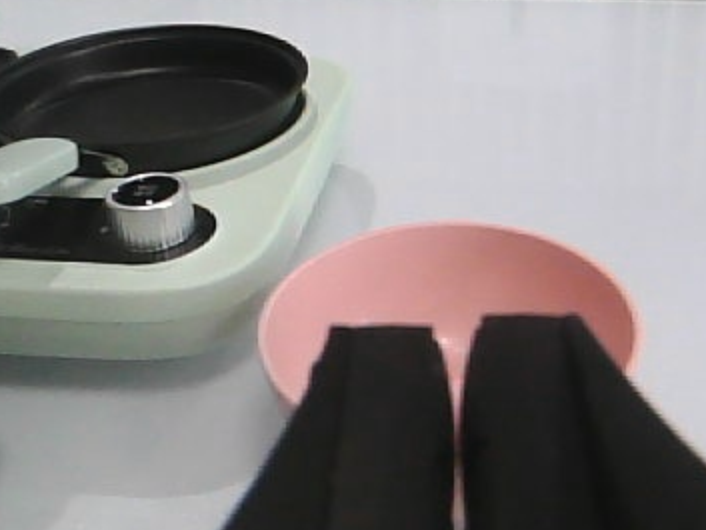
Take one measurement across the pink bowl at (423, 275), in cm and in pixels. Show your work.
Physical size ≈ 13.3 cm
Opposite edges: (260, 317), (631, 304)
Size in pixels = sqrt((631 - 260)^2 + (317 - 304)^2) = 371 px
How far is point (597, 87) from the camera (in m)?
0.695
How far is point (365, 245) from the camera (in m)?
0.392
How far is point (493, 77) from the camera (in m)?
0.718
